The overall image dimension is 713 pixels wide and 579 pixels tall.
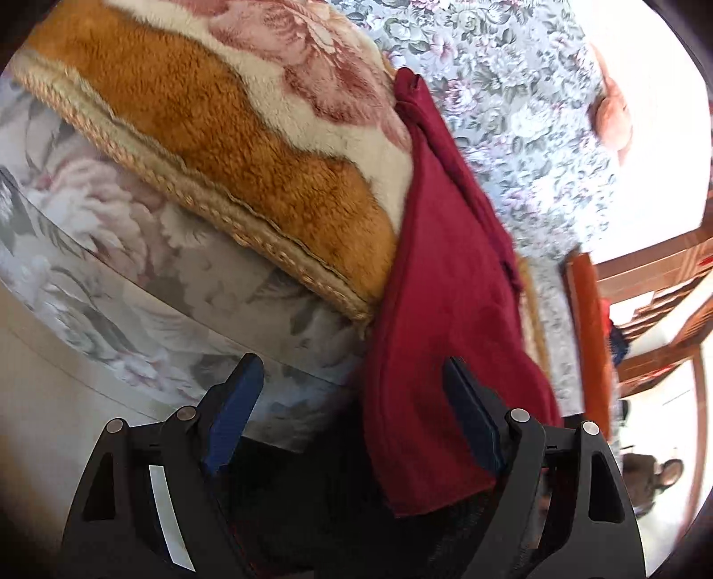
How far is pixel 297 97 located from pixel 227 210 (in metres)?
0.074

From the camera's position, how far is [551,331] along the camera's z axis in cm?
59.6

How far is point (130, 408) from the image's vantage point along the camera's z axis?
112 mm

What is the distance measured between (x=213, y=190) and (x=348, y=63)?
19.8 centimetres

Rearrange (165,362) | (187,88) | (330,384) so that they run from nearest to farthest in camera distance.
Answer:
(187,88) → (165,362) → (330,384)

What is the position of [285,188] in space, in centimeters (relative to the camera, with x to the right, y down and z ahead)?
(-2.6, -4.0, 9.9)

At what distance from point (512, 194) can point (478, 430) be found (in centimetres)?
69.8

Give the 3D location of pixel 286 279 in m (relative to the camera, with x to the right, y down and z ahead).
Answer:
(-0.031, -0.007, 0.127)

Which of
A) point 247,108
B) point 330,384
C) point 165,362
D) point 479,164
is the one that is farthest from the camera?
point 479,164

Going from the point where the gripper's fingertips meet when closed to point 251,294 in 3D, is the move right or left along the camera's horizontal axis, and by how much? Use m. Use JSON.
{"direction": "left", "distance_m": 0.046}

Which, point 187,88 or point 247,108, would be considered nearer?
point 187,88

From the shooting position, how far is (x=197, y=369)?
12.0 centimetres

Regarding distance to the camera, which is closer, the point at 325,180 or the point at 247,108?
the point at 247,108

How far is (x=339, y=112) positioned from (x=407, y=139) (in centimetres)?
10.0

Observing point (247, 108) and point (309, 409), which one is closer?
point (247, 108)

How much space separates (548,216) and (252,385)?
0.868 m

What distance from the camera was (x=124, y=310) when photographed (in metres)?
0.087

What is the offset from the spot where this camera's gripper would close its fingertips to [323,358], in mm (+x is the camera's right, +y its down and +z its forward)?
(-17, 3, 26)

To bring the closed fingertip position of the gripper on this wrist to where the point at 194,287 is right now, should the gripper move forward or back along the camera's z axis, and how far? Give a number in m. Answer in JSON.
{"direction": "back", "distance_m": 0.028}

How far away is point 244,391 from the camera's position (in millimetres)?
89

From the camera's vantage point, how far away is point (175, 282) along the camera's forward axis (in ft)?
0.316

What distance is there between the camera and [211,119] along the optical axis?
76mm

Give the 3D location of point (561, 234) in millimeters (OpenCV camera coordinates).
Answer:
(676, -191, 692)

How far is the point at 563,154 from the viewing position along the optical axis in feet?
1.689

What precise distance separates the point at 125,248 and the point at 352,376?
0.493ft

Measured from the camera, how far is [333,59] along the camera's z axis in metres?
0.159

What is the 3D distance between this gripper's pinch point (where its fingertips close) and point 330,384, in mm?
48
